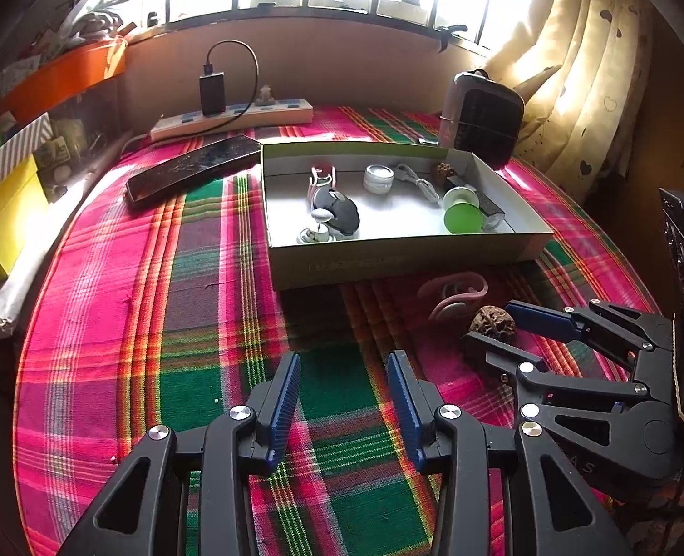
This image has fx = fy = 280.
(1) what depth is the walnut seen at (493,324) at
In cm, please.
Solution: 13.8 cm
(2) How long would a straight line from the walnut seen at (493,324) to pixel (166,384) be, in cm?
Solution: 18.1 cm
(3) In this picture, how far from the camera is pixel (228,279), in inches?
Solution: 6.8 in
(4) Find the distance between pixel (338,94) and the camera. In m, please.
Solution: 0.502 m
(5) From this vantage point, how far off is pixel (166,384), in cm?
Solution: 12.0 cm
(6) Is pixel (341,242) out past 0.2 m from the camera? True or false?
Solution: false
